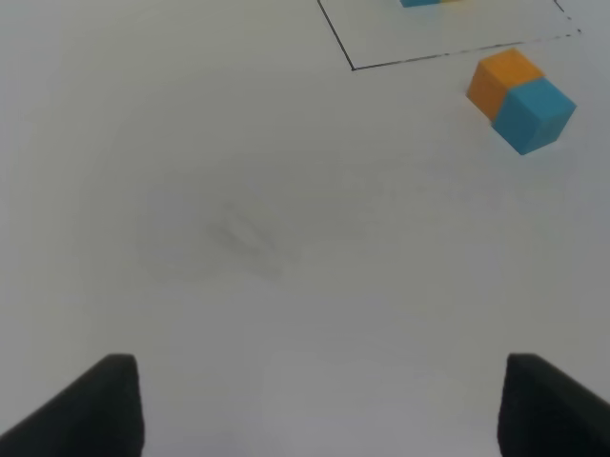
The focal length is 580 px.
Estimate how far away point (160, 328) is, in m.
0.37
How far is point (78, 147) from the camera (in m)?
0.45
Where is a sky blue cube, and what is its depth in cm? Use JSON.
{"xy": [535, 113], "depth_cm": 44.5}
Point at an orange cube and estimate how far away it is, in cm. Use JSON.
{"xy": [505, 70], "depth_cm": 47.5}
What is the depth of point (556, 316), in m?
0.39
